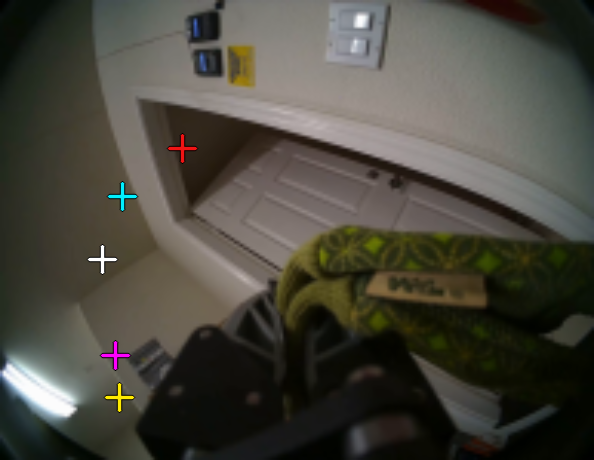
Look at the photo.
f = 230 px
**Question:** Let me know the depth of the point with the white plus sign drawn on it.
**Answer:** 1.69 metres

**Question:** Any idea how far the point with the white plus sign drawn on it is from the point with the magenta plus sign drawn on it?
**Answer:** 0.80 metres

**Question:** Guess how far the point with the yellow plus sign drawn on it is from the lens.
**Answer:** 1.71 metres

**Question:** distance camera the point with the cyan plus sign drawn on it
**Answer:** 1.61 metres

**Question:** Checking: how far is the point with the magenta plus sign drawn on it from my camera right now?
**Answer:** 1.37 metres

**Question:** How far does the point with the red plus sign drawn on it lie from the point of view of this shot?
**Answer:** 1.32 metres

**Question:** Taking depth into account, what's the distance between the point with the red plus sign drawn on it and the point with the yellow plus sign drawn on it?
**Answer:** 2.38 metres

